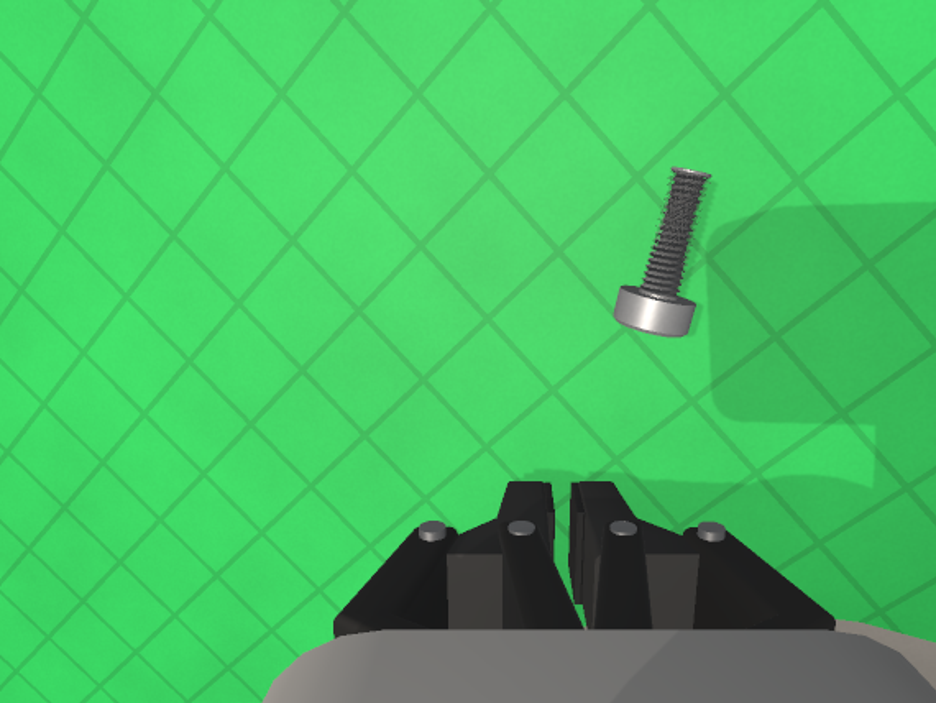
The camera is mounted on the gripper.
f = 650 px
**Question:** How far are the gripper fingertips from the bolt?
A: 0.059 meters
B: 0.109 meters
C: 0.201 meters
D: 0.371 meters
**Answer:** A: 0.059 meters

**Question:** How far are the gripper fingertips from the spot at pixel (211, 76)?
A: 0.074 meters
B: 0.122 meters
**Answer:** B: 0.122 meters

**Question:** How far are the gripper fingertips from the spot at pixel (363, 110)?
A: 0.096 meters
B: 0.057 meters
**Answer:** A: 0.096 meters

**Question:** How far are the gripper fingertips from the spot at pixel (421, 43)?
A: 0.103 meters
B: 0.029 meters
C: 0.054 meters
**Answer:** A: 0.103 meters

